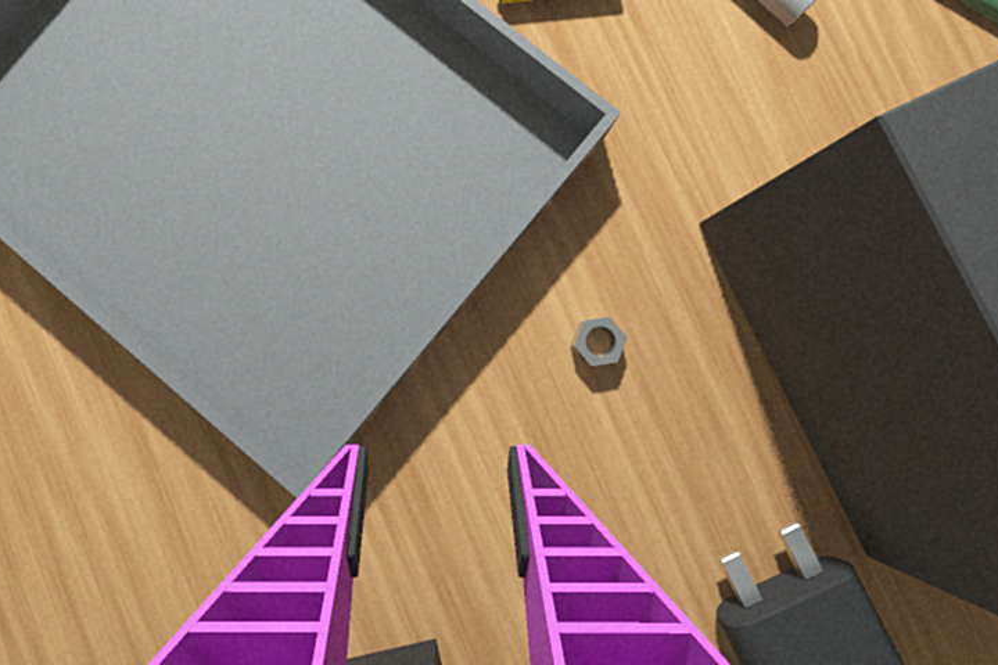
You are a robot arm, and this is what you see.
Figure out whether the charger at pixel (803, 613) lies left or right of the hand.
right
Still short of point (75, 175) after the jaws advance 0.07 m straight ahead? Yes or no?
yes
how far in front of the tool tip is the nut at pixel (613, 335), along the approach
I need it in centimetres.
roughly 7.3 cm
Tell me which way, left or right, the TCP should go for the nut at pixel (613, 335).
right
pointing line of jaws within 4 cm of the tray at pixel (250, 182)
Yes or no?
no
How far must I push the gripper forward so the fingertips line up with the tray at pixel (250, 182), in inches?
roughly 4.7 in
